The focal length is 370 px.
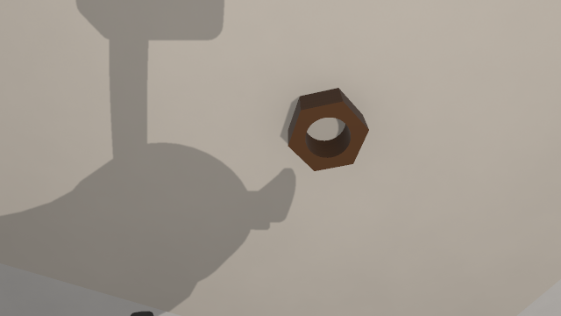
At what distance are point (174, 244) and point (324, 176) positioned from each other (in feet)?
0.397

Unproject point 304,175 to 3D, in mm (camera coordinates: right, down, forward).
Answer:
(15, 12, 238)

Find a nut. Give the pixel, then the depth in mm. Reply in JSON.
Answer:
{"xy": [335, 147], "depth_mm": 215}

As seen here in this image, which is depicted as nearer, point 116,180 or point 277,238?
point 116,180

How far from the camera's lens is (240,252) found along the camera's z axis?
27.3cm

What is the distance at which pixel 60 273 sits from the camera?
288 mm

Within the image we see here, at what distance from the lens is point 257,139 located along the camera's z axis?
0.226 meters

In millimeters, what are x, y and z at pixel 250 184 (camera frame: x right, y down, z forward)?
(-20, 17, 243)

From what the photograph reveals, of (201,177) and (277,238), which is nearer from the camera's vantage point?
(201,177)

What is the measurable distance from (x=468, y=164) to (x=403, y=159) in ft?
0.134

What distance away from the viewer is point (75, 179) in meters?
0.243

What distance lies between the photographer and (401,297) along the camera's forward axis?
295 mm

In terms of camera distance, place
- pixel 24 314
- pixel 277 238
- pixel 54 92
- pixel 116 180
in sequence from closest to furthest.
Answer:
pixel 54 92
pixel 116 180
pixel 277 238
pixel 24 314

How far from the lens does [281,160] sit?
0.233 metres

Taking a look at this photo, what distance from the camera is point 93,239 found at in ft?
0.883

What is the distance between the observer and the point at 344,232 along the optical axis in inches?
10.30

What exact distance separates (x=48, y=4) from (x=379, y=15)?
0.168 metres

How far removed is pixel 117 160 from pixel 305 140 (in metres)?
0.121
